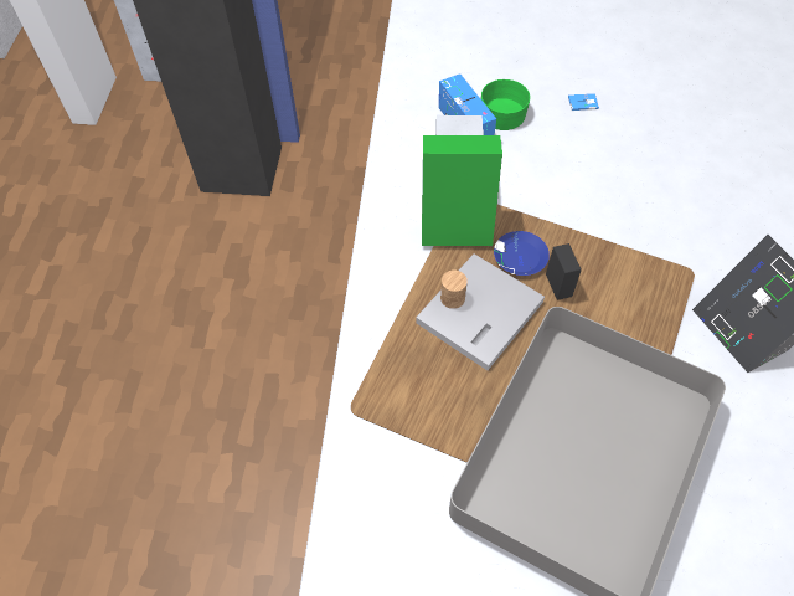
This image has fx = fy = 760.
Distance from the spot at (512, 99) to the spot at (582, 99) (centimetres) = 13.3
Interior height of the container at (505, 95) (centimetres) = 4.4
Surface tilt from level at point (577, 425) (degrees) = 0
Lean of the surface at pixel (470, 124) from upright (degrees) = 90
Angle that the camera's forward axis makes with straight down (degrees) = 33
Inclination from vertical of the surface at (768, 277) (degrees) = 30
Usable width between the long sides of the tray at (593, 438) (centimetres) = 26.7
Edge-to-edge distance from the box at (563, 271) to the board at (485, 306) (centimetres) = 2.2
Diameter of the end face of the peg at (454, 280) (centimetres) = 3.9
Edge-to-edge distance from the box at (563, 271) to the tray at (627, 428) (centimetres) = 5.2
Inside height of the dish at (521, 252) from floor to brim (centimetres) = 1.0
